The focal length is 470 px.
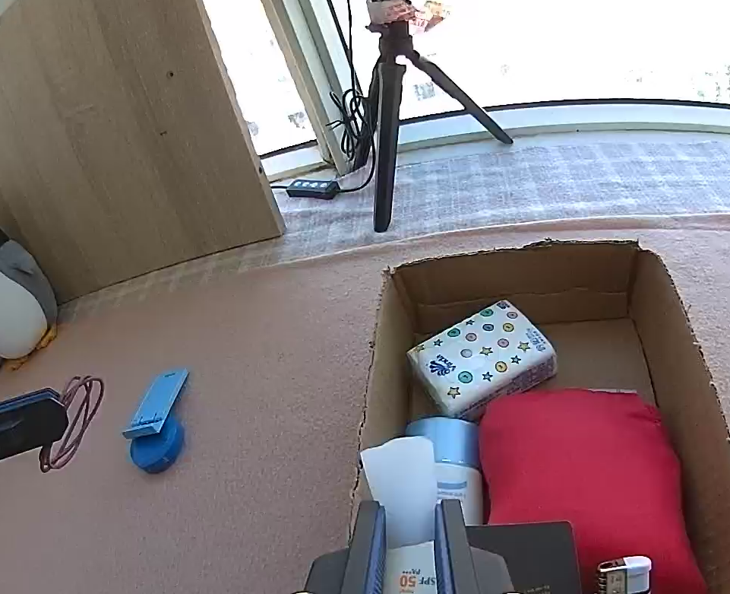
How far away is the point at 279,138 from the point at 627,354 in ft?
1.64

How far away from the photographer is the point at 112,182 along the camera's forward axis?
48.0 cm

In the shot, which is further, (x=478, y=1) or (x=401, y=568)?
(x=478, y=1)

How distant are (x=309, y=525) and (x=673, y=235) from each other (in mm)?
363

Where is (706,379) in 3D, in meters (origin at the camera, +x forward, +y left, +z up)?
(0.181, -0.164, -0.032)

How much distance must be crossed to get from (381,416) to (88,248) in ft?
1.62

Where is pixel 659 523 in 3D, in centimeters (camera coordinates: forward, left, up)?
(15.4, -12.6, -9.2)

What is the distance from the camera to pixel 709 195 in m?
0.36

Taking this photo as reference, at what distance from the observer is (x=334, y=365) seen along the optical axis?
341 mm

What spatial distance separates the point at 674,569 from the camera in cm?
13.8

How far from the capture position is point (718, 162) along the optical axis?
399 millimetres

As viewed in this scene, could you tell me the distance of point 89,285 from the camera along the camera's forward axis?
1.885ft

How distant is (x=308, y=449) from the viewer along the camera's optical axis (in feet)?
0.97

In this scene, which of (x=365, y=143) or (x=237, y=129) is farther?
(x=365, y=143)

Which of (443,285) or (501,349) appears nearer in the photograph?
(501,349)

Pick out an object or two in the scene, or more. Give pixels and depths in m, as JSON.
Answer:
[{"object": "blue stand", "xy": [155, 421], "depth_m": 0.335}, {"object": "cardboard box", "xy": [721, 430], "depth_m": 0.161}, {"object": "patterned tissue pack", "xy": [481, 352], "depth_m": 0.263}, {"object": "red pouch", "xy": [580, 474], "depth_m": 0.182}, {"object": "pink mat", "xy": [224, 551], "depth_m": 0.260}, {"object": "lighter", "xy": [622, 589], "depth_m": 0.137}]

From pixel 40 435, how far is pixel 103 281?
480 mm

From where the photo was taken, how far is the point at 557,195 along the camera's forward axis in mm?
415
